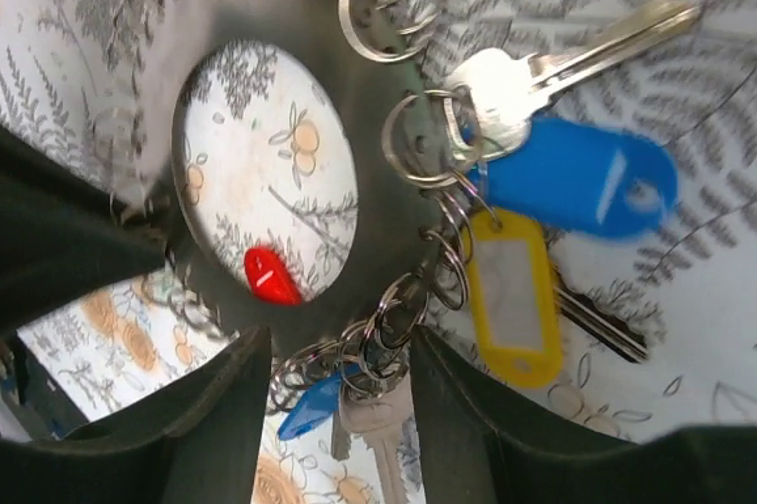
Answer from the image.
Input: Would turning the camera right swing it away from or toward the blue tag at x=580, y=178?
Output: Toward
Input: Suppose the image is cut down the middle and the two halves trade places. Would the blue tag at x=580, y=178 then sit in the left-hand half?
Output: Yes
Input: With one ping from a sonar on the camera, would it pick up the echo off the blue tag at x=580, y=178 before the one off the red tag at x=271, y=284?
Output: Yes
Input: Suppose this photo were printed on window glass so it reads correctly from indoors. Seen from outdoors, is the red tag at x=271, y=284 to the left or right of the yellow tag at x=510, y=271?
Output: Right
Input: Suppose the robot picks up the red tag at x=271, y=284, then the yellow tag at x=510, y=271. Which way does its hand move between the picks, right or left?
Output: Right
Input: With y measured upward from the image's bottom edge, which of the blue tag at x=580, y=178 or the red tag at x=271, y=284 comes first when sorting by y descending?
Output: The blue tag
